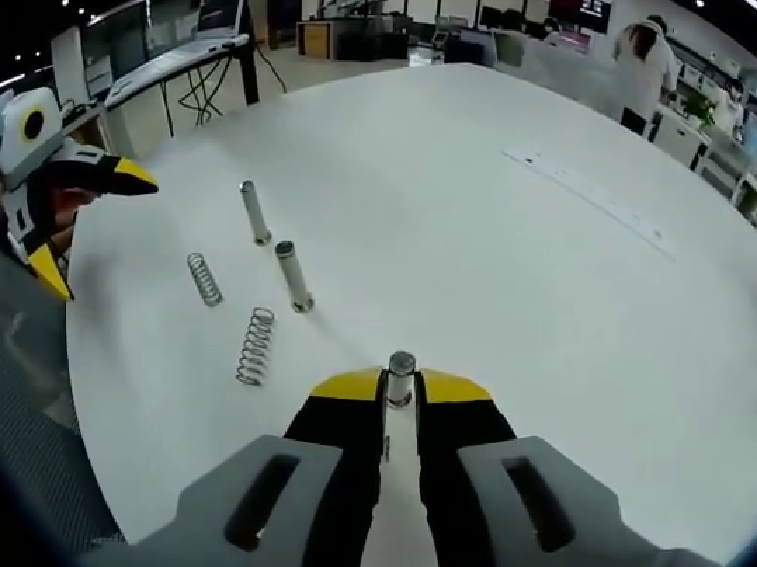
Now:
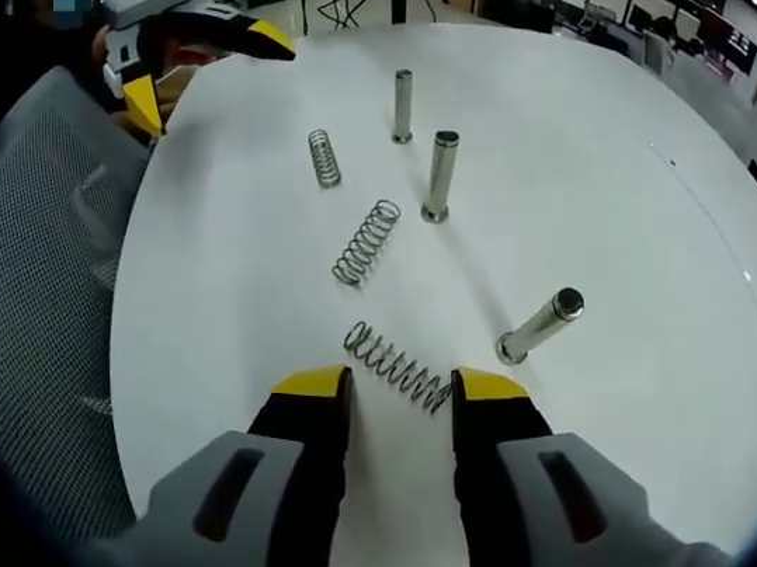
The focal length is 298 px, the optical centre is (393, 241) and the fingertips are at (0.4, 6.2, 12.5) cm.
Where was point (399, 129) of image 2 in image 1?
[258, 233]
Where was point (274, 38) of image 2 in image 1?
[137, 175]
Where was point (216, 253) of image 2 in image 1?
[147, 383]
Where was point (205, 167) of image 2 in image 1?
[114, 306]
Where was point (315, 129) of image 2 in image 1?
[191, 253]
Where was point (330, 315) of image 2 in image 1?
[246, 412]
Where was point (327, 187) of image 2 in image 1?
[213, 305]
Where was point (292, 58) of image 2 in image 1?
[156, 190]
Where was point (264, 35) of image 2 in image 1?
[129, 174]
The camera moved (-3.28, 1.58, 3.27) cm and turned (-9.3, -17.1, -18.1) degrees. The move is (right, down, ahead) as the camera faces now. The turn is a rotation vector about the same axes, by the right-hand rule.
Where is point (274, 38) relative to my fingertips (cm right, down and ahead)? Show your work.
Match in image 1: (137, 175)
Lens distortion: too large to triangulate
Estimated depth ≈ 17.5 cm
Right of the camera ≈ -9.1 cm
Down from the camera ≈ -15.5 cm
From the fingertips = (right, down, depth) - fingertips = (-9.1, -15.5, 17.5) - (0.4, 6.2, 12.5) = (-9.5, -21.7, 5.0) cm
Between the fingers? no
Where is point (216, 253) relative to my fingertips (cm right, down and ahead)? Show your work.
Match in image 1: (147, 383)
Lens distortion: too large to triangulate
Estimated depth ≈ 16.2 cm
Right of the camera ≈ -11.0 cm
Down from the camera ≈ 0.8 cm
From the fingertips = (right, down, depth) - fingertips = (-11.0, 0.8, 16.2) - (0.4, 6.2, 12.5) = (-11.4, -5.4, 3.7) cm
Between the fingers? no
